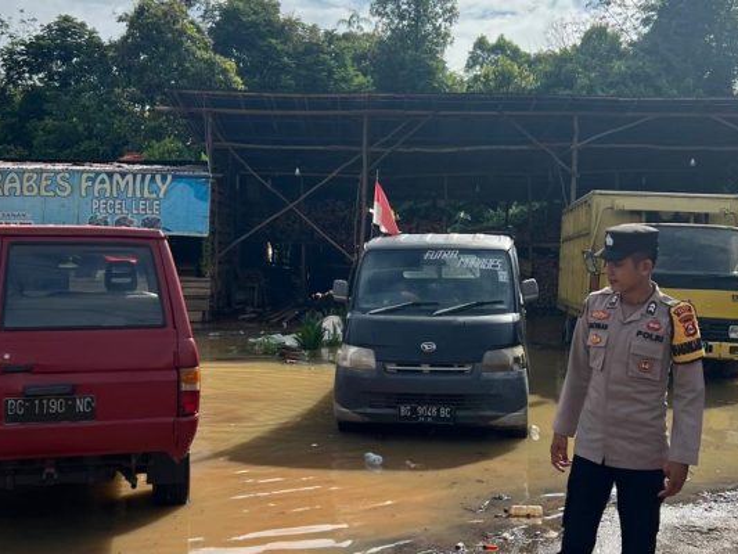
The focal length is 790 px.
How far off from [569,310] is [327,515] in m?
9.57

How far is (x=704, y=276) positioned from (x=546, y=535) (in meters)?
6.24

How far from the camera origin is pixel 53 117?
27.4 m

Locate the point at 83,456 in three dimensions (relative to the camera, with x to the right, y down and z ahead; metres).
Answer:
(-1.63, 1.02, 4.56)

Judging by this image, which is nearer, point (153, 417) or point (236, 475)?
point (153, 417)

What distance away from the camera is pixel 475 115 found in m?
16.5

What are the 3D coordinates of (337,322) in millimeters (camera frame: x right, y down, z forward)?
(-567, 805, 14177)

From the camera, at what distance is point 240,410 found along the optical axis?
868 centimetres

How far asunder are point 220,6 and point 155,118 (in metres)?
7.65

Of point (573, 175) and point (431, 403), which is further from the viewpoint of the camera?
point (573, 175)

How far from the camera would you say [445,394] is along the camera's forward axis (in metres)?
6.91

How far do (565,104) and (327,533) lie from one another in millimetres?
13236

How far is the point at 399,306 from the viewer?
24.5 ft

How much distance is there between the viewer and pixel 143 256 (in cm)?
486

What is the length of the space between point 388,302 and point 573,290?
21.7 ft

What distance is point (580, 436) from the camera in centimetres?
330

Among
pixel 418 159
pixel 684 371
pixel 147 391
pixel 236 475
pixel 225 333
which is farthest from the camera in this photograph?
pixel 418 159

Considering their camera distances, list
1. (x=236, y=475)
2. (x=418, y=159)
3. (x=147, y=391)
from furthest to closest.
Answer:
(x=418, y=159)
(x=236, y=475)
(x=147, y=391)

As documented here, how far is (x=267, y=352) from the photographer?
1326cm

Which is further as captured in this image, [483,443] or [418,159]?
[418,159]

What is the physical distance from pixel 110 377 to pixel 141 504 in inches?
51.8

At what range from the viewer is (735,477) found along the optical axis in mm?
6189

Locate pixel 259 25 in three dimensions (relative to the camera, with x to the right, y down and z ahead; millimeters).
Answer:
(-4415, -10158, 32101)
